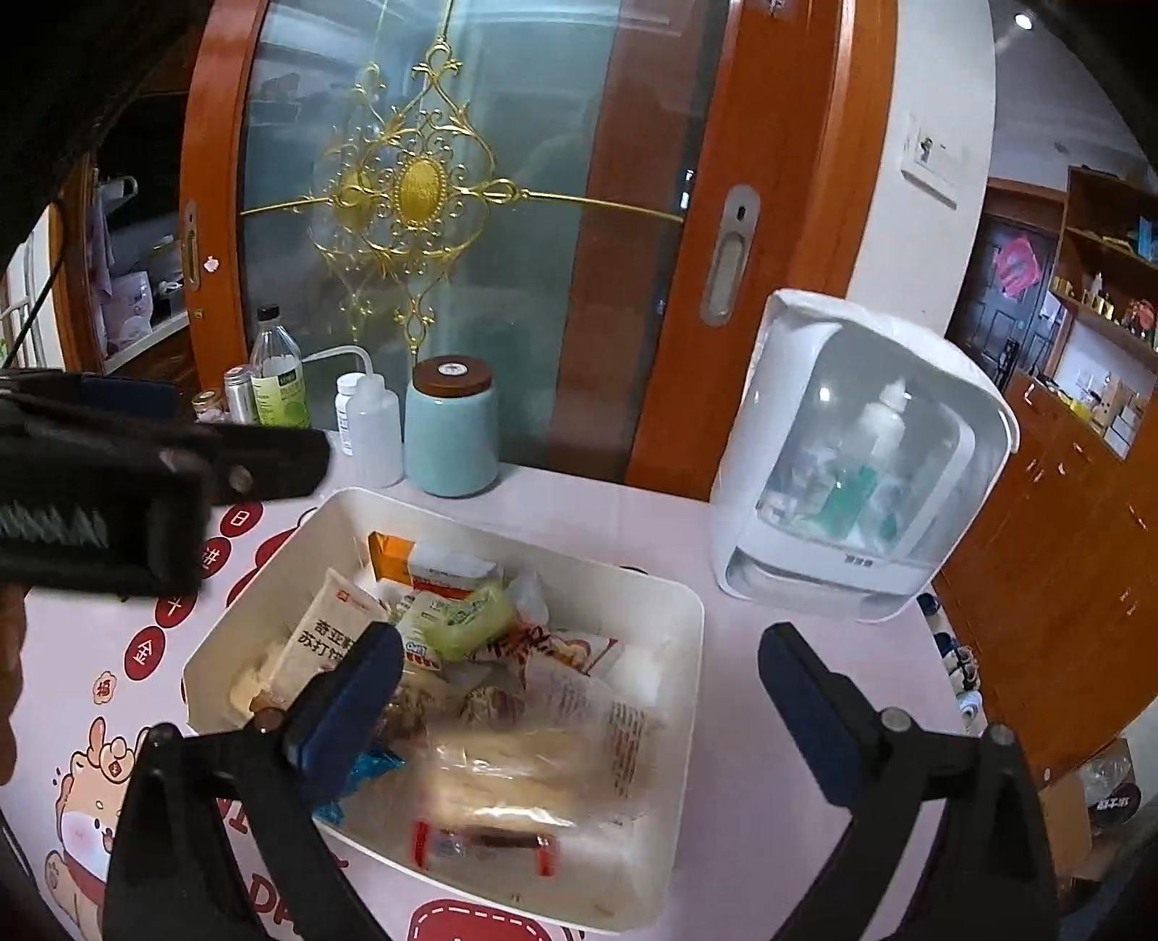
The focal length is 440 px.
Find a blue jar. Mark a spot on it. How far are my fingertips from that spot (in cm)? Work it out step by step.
Where the fingertips would meet: pixel (584, 620), depth ≈ 12.9 cm
Blue jar: pixel (451, 435), depth ≈ 43.9 cm
Forward = object depth − fingertip depth = 43.9 − 12.9 = 31.0 cm
Right of the fingertips ≈ -13.4 cm
Down from the fingertips ≈ -10.1 cm
Straight-line distance = √(forward² + right² + down²) = √(31.0² + (-13.4)² + (-10.1)²) = 35.3 cm
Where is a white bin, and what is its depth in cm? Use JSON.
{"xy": [692, 638], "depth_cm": 29.9}
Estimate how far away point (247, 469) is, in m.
0.08
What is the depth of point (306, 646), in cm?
24.6
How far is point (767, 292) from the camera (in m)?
0.41
